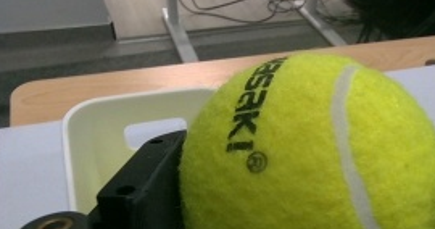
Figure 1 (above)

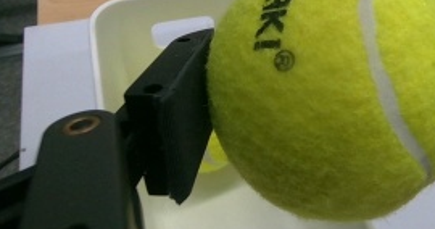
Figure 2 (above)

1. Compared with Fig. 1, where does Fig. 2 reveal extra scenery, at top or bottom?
Bottom.
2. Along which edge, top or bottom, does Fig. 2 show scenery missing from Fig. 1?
Bottom.
